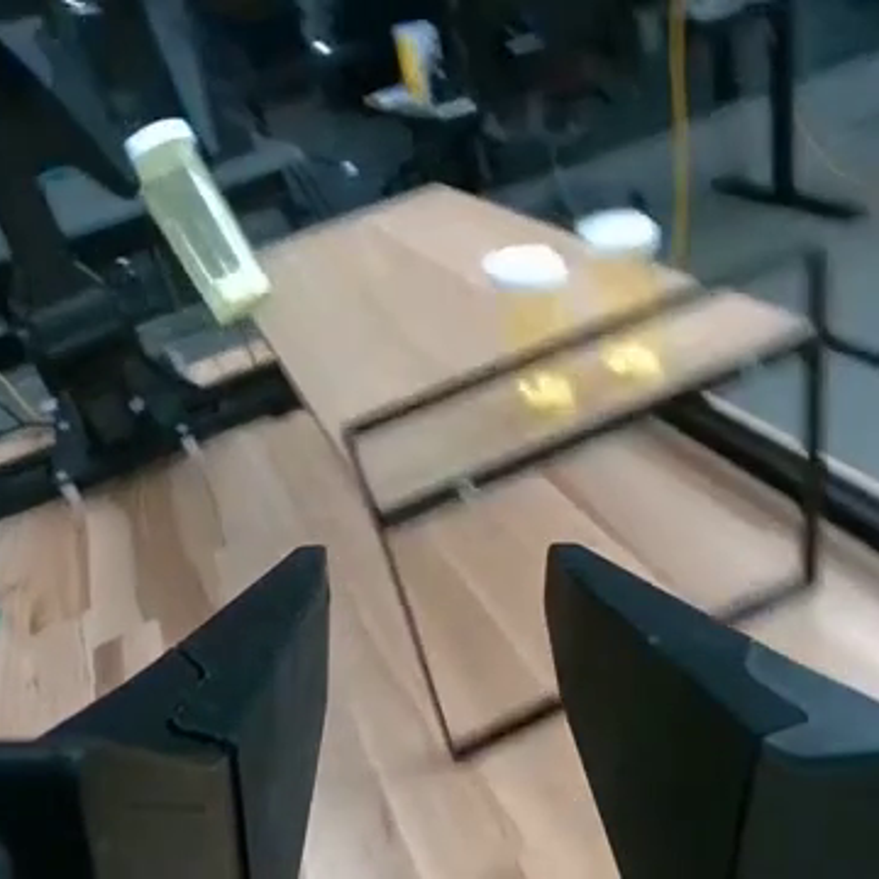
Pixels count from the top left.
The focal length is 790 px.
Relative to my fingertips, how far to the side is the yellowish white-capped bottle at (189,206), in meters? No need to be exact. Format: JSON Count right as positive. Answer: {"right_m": -0.07}
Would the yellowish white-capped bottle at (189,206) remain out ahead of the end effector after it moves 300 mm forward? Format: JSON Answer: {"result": false}
